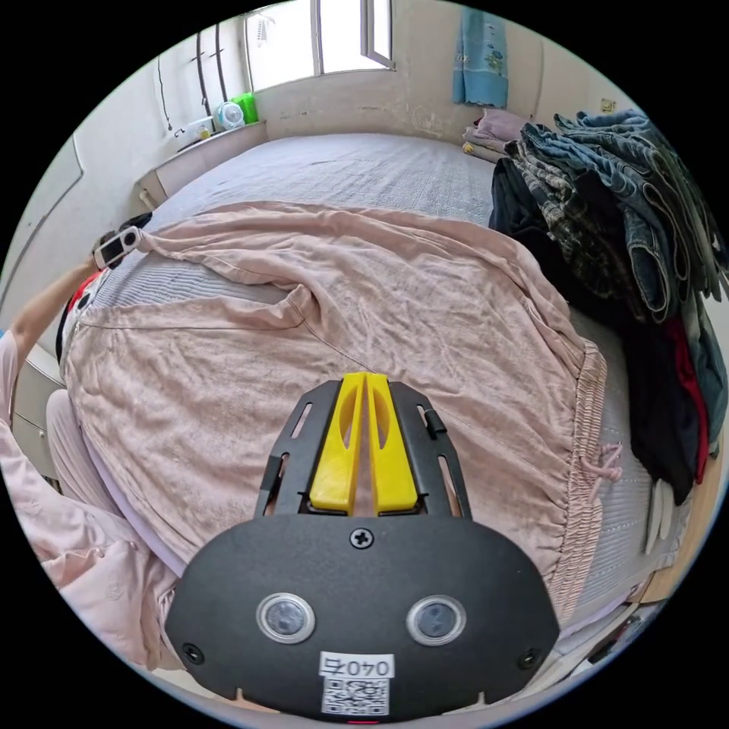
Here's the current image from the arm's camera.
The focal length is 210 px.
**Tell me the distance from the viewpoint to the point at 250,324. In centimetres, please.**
21.2 cm

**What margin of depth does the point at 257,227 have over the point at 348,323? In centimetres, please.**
10.6 cm

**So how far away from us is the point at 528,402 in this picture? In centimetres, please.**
17.0 cm

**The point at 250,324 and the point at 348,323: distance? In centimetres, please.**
10.9 cm

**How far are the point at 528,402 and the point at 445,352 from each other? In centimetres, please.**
9.7 cm

